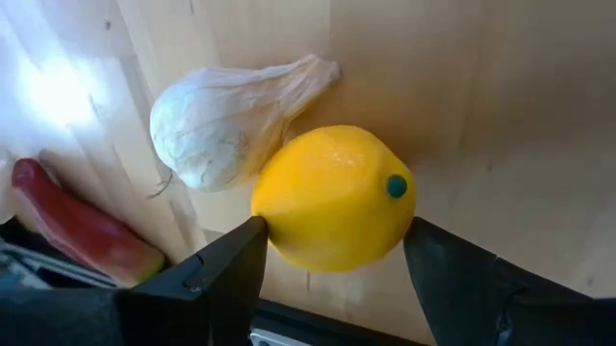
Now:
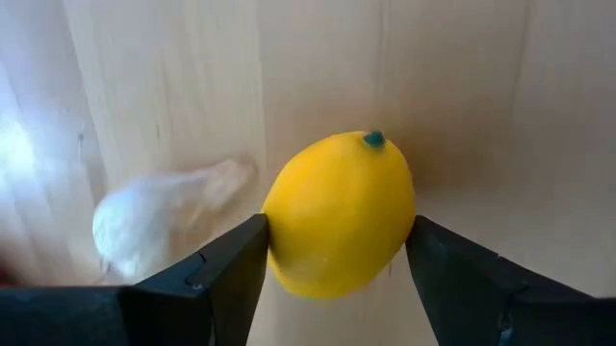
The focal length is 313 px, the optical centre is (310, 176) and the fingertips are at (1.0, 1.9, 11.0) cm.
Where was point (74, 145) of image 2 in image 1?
[103, 36]
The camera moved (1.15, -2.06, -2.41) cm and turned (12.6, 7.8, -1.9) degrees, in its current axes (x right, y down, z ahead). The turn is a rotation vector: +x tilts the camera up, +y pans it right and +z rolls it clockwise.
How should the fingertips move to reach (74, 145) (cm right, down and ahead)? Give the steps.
Same point in image 1: (103, 36)
Lens distortion: small
With the camera's turn undone = (103, 36) rotated by (-12.6, -7.8, 1.9) degrees = (59, 95)
Shift in y = 95 - 145 = -50 px
Pixels from centre = 95 - 176 = -81 px
Depth = (focal length * move down - pixels from centre * move ahead) / shift = (313 * (-2.06) - (-81) * (-2.41)) / (-50) = (-644.78 - 195.21) / (-50) = -839.99 / (-50) = 16.8 cm
Right of the camera: about -12.9 cm
Down from the camera: about -1.7 cm
Offset = (right, down, depth) - fingertips = (-12.9, -1.7, 16.8) - (1.0, 1.9, 11.0) = (-13.9, -3.6, 5.8) cm
Between the fingers? no
